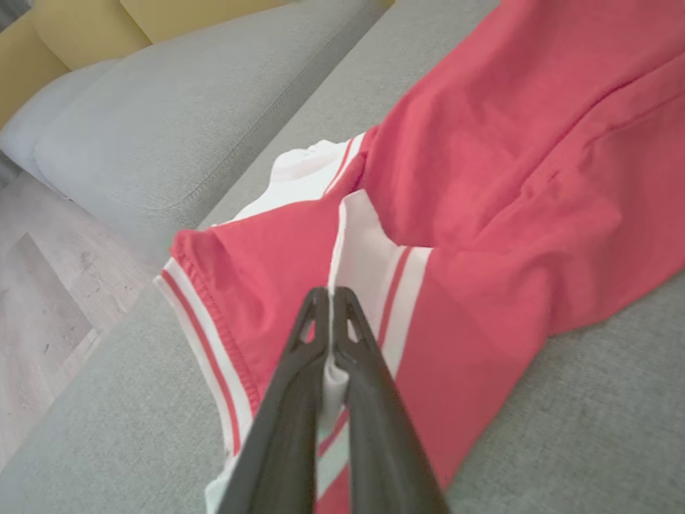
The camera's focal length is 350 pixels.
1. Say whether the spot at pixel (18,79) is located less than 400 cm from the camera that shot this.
Yes.
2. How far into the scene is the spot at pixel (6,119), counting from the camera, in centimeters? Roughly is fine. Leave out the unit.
189
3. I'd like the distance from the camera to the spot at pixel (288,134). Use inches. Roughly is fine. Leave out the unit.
14
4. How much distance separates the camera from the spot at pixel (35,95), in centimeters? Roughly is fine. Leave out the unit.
174
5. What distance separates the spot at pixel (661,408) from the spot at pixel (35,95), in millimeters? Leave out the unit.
2534
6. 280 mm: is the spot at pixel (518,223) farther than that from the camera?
No.
